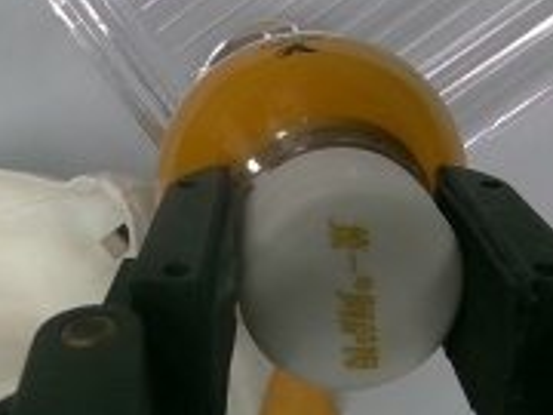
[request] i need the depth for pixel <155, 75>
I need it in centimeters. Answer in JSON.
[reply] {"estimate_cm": 25.6}
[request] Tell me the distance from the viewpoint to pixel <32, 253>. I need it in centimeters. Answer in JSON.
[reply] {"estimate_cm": 22.0}
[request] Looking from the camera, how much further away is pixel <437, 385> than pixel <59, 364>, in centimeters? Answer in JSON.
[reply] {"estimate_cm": 23.7}
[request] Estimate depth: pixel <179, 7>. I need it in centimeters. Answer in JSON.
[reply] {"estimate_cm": 25.0}
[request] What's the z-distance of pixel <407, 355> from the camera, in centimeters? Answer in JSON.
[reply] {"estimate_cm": 9.2}
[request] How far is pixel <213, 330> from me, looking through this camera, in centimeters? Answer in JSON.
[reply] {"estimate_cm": 7.7}
